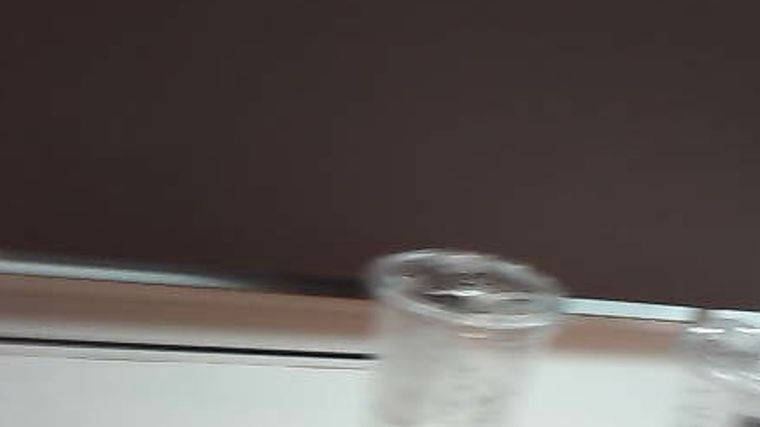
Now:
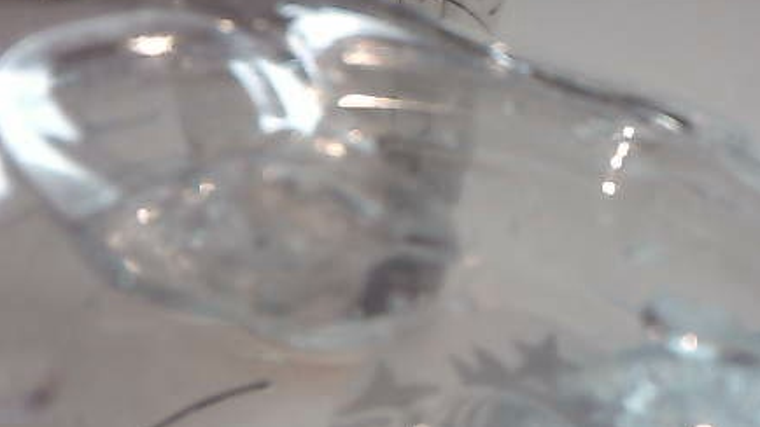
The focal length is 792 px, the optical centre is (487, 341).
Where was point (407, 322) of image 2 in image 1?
out of view
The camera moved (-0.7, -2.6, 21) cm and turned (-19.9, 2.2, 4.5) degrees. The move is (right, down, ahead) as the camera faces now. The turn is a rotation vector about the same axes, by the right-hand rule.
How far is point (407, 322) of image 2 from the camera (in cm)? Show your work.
In image 1: out of view, so can't triangulate
Depth by eye ≈ 22.5 cm
